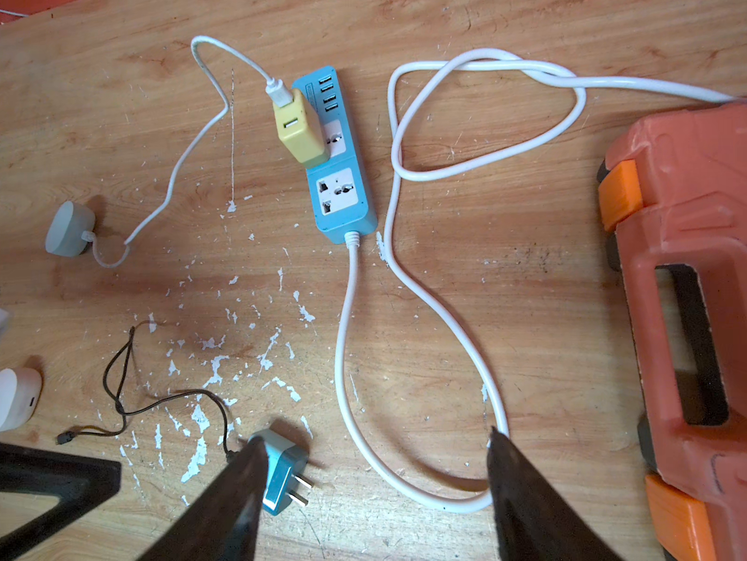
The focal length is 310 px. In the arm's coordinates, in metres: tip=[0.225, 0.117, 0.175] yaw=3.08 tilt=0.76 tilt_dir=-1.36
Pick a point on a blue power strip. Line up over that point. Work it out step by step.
Blue power strip: at (338, 180)
Where the gripper would land: (432, 398)
Offset right in the image ≈ -0.074 m
Offset up in the image ≈ 0.171 m
Image right, in the arm's axes = (cos(yaw), sin(yaw)) = (cos(3.08), sin(3.08)) = (-0.998, 0.062)
Image up, in the arm's axes = (-sin(yaw), cos(yaw)) = (-0.062, -0.998)
Move = offset right · image right + offset up · image up = -0.074 · (-0.998, 0.062) + 0.171 · (-0.062, -0.998) = (0.063, -0.175) m
Target = tip + move = (0.225, 0.117) + (0.063, -0.175) = (0.288, -0.058) m
Distance to move = √(0.063² + (-0.175)²) = 0.186 m
Already lined up (within 0.02 m)? 0.186 ≥ 0.02, so no
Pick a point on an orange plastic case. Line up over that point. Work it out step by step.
Orange plastic case: at (736, 168)
Where the gripper would land: (432, 398)
Offset right in the image ≈ 0.186 m
Offset up in the image ≈ 0.129 m
Image right, in the arm's axes = (cos(yaw), sin(yaw)) = (cos(3.08), sin(3.08)) = (-0.998, 0.062)
Image up, in the arm's axes = (-sin(yaw), cos(yaw)) = (-0.062, -0.998)
Move = offset right · image right + offset up · image up = 0.186 · (-0.998, 0.062) + 0.129 · (-0.062, -0.998) = (-0.194, -0.117) m
Target = tip + move = (0.225, 0.117) + (-0.194, -0.117) = (0.031, 0.000) m
Distance to move = √((-0.194)² + (-0.117)²) = 0.227 m
Already lined up (within 0.02 m)? 0.227 ≥ 0.02, so no
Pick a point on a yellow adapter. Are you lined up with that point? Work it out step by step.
Yellow adapter: at (297, 121)
Where the gripper would land: (432, 398)
Offset right in the image ≈ -0.090 m
Offset up in the image ≈ 0.195 m
Image right, in the arm's axes = (cos(yaw), sin(yaw)) = (cos(3.08), sin(3.08)) = (-0.998, 0.062)
Image up, in the arm's axes = (-sin(yaw), cos(yaw)) = (-0.062, -0.998)
Move = offset right · image right + offset up · image up = -0.090 · (-0.998, 0.062) + 0.195 · (-0.062, -0.998) = (0.078, -0.200) m
Target = tip + move = (0.225, 0.117) + (0.078, -0.200) = (0.303, -0.083) m
Distance to move = √(0.078² + (-0.200)²) = 0.215 m
Lined up (within 0.02 m)? 0.215 ≥ 0.02, so no
